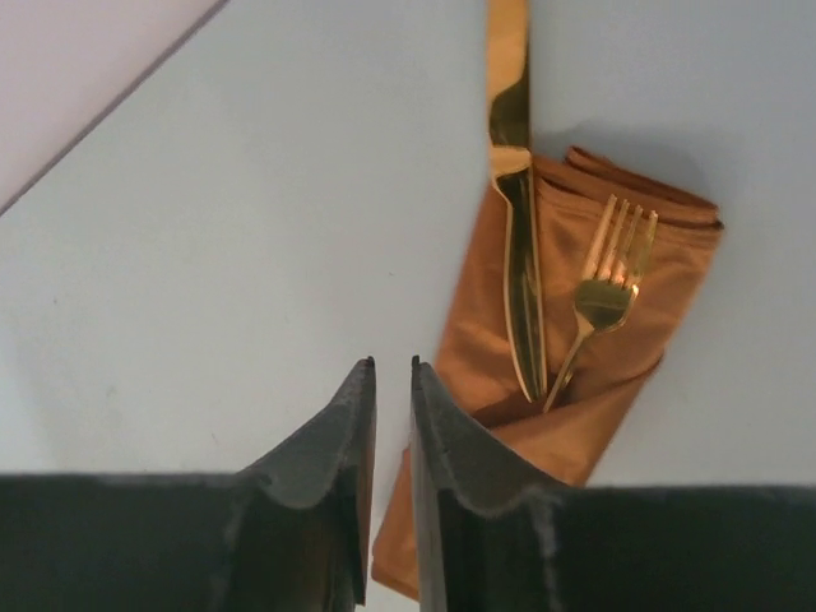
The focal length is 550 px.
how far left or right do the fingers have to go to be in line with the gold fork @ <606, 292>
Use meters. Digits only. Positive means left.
-0.089
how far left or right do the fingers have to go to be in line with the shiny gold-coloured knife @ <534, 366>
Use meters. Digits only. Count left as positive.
-0.065
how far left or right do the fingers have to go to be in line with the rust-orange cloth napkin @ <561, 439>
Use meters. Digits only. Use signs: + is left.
-0.077
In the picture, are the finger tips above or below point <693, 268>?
below
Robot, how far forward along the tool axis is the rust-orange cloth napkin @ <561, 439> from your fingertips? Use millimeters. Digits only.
30
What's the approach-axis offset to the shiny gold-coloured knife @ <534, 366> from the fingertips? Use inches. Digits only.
2.3
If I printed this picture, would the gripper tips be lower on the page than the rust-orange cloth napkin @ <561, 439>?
no
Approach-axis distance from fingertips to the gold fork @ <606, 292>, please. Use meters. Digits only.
0.068
